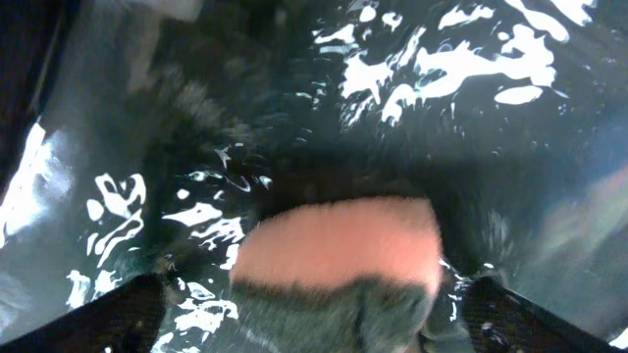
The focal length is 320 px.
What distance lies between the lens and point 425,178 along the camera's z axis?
79mm

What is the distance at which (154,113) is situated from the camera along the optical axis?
7.4cm

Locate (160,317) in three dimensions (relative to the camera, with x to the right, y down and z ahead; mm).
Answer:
(-46, 41, 94)

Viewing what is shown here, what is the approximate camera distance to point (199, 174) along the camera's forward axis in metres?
0.080

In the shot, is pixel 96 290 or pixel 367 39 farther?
pixel 96 290

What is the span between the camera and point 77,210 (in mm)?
84

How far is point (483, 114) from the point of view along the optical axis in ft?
0.240

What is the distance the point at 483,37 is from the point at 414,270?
0.054 m

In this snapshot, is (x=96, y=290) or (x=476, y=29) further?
(x=96, y=290)

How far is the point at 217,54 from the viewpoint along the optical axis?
0.069m

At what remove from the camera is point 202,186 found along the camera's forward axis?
8.1cm

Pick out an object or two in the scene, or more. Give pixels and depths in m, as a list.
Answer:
- sponge [338,244]: 0.077 m

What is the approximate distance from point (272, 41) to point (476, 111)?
1.91 inches

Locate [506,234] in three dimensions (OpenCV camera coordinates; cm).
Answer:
(5.2, 1.6, 8.5)

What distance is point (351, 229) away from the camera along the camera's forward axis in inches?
3.05

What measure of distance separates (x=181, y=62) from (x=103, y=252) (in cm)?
5.9

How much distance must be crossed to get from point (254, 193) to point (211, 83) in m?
0.028
